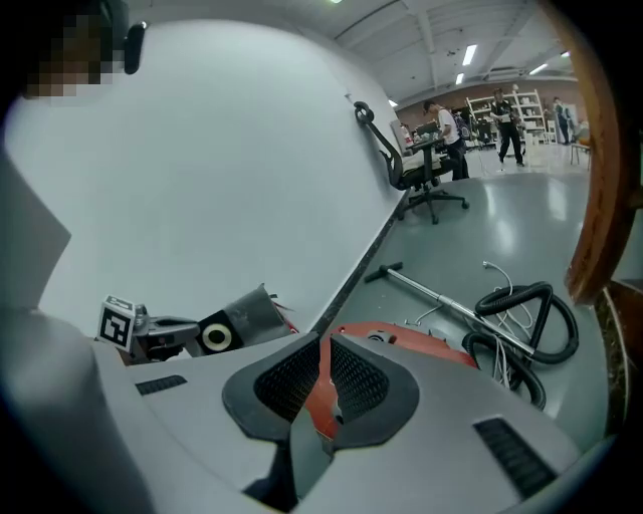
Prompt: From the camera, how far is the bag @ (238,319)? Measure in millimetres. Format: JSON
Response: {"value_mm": 276}

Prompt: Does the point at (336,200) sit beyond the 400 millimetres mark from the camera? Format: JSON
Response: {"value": true}

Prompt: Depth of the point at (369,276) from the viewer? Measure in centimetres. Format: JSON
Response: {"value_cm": 93.7}

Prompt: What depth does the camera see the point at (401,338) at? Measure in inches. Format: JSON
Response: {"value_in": 7.7}

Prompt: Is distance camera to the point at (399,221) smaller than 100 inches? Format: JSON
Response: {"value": true}

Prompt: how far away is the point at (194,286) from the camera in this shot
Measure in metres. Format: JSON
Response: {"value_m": 0.403}

